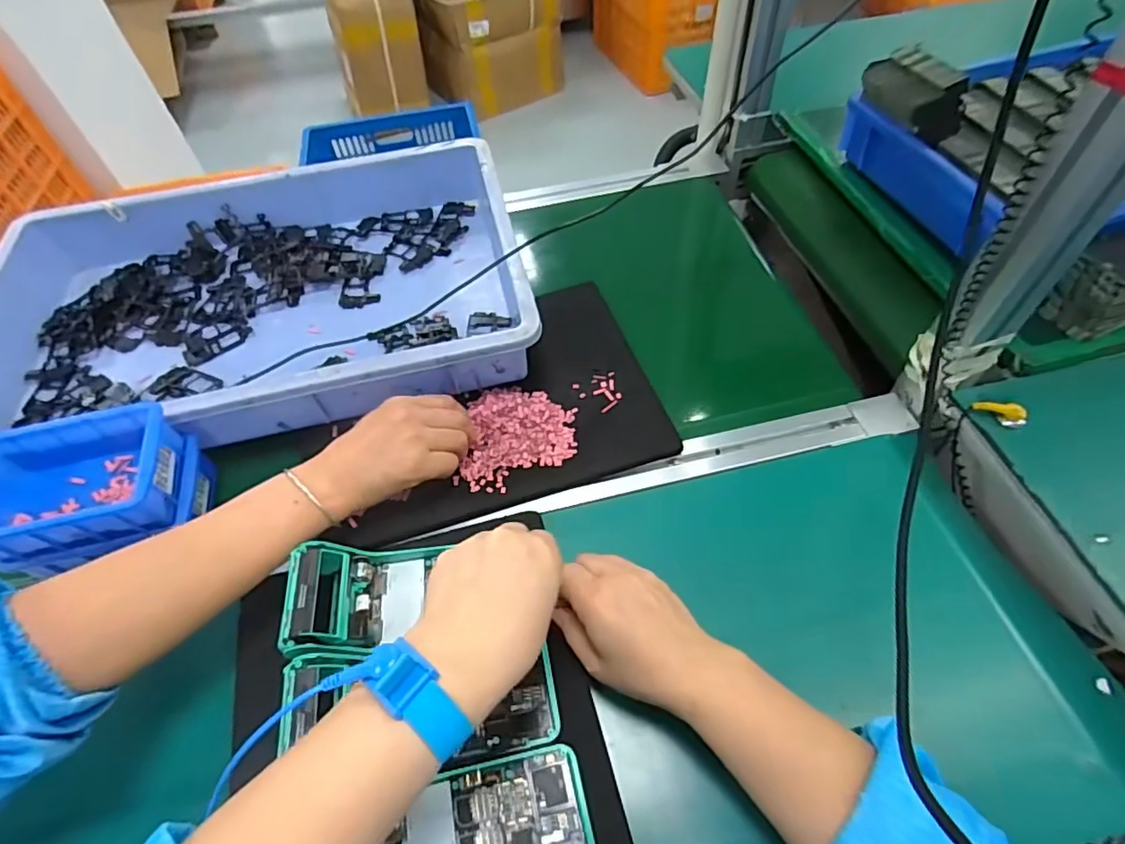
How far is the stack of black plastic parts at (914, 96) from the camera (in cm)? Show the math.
Endpoints: (866, 67), (958, 130)
Real size ≈ 12.4 cm
Size in the image = sqrt((958 - 866)^2 + (130 - 67)^2) = 112 px
Focal length ≈ 570 px
Distance = focal length * real size / size in the image = 570 * 12.4 / 112 = 63.1 cm
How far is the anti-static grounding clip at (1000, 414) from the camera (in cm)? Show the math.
Endpoints: (971, 410), (1028, 415)
Real size ≈ 5.0 cm
Size in the image = sqrt((1028 - 971)^2 + (415 - 410)^2) = 57 px
Distance = focal length * real size / size in the image = 570 * 5.0 / 57 = 50.0 cm
